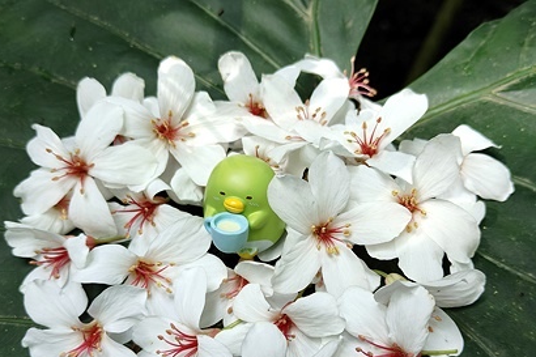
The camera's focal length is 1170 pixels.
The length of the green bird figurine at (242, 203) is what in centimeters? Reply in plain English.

A ruler laid along the green bird figurine at (242, 203) would read about 3.3 cm.

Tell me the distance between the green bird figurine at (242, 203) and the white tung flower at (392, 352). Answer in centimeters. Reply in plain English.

In the real scene, the green bird figurine at (242, 203) and the white tung flower at (392, 352) are separated by 6.7 cm, point to point.

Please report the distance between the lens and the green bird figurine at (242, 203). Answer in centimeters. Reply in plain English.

The camera is separated from the green bird figurine at (242, 203) by 37.0 cm.

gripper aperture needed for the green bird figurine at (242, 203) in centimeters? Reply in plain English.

The physical width of the green bird figurine at (242, 203) comes out to 2.1 cm.

